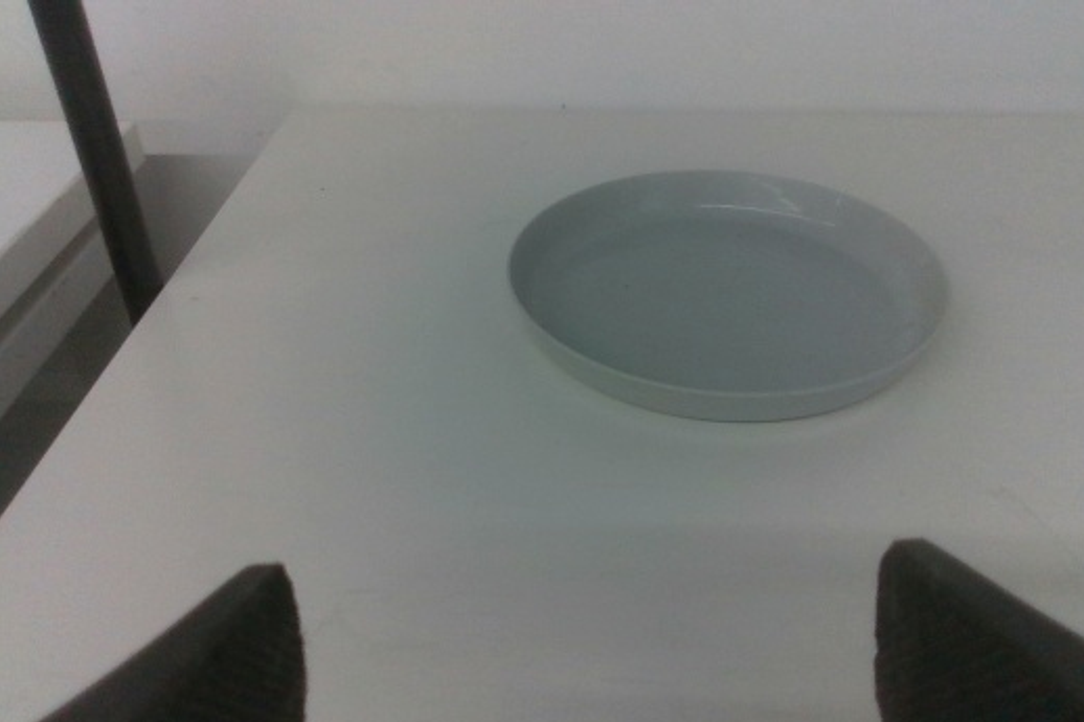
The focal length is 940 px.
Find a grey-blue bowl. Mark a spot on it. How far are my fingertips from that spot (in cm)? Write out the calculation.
Where the fingertips would meet: pixel (607, 608), depth ≈ 11.9 cm
Grey-blue bowl: pixel (729, 294), depth ≈ 42.3 cm
Ahead = object depth - fingertip depth = 42.3 - 11.9 = 30.4 cm
Right of the fingertips ≈ 6.4 cm
Down from the fingertips ≈ -6.8 cm
Straight-line distance = √(ahead² + right² + down²) = √(30.4² + 6.4² + (-6.8)²) = 31.8 cm
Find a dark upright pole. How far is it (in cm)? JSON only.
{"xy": [97, 170], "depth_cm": 40.6}
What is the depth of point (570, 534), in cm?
30.6
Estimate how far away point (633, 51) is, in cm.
57.6
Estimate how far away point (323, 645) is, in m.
0.271
